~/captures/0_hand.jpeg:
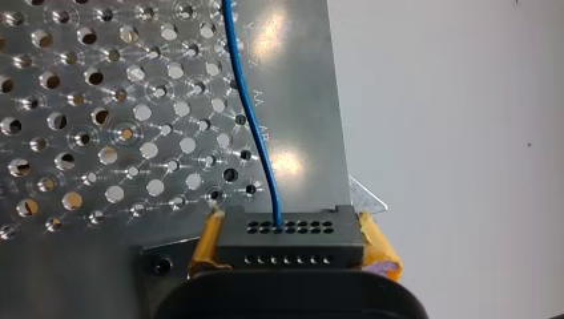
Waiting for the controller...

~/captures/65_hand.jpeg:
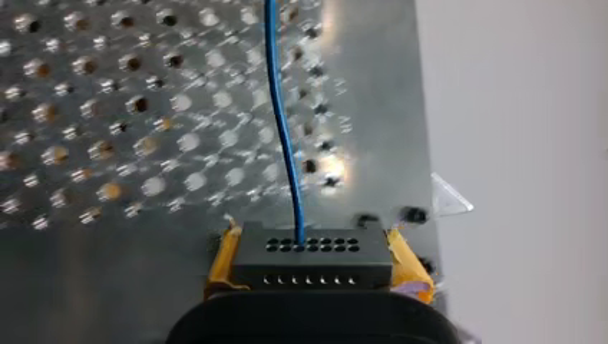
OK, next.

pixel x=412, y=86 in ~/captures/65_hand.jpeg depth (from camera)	0.242 m
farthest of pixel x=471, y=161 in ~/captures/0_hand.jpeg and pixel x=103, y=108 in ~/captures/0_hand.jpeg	pixel x=471, y=161 in ~/captures/0_hand.jpeg
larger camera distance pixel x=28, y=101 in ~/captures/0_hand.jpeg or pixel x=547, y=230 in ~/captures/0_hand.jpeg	pixel x=547, y=230 in ~/captures/0_hand.jpeg
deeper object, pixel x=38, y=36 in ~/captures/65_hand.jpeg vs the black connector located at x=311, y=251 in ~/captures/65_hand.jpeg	pixel x=38, y=36 in ~/captures/65_hand.jpeg
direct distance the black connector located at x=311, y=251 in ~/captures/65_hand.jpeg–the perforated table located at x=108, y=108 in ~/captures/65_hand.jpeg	0.140 m
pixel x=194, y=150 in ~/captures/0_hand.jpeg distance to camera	0.217 m
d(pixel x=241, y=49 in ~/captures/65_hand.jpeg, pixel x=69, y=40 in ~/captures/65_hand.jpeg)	0.078 m
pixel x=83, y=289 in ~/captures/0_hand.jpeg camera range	0.204 m
